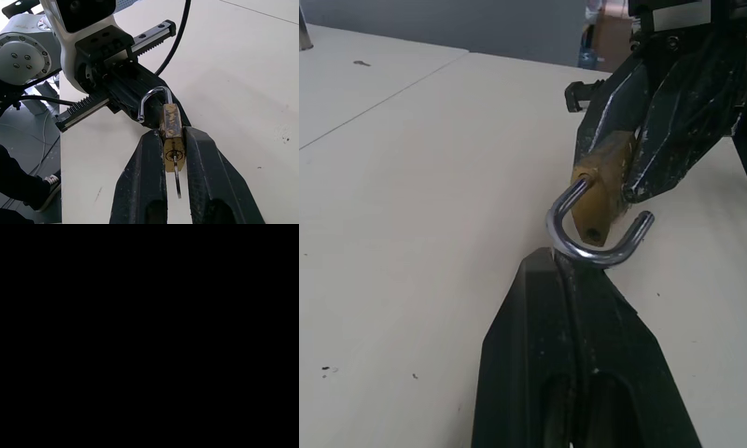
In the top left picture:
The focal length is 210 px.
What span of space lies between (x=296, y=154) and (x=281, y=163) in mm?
16

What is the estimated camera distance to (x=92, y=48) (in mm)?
152

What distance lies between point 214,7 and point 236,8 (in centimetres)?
5.2

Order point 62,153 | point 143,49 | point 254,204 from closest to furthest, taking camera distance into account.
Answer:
point 254,204, point 143,49, point 62,153

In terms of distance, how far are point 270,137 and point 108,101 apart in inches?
6.09

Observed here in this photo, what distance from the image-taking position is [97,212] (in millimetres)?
211

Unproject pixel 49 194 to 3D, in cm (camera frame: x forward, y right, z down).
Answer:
(107.0, -51.0, 42.0)

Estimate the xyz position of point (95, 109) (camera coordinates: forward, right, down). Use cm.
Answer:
(17.6, -4.5, -0.1)

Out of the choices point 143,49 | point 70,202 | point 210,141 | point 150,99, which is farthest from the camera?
point 70,202

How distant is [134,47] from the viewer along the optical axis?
0.172 meters

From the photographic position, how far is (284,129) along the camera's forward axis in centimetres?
20.2

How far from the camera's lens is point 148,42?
0.587 feet

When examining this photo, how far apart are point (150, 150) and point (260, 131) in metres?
0.172

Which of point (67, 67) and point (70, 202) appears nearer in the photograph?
point (67, 67)

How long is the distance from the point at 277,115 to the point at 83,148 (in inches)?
9.04

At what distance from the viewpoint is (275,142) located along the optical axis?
196mm

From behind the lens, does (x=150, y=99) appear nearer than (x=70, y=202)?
Yes

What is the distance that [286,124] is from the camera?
205 mm

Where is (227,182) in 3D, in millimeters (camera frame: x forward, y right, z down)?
(64, 24, 21)

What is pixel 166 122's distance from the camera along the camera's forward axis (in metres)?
0.100

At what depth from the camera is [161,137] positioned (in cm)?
9.5

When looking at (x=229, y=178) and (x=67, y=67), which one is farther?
(x=67, y=67)

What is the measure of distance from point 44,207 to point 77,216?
3.407 feet
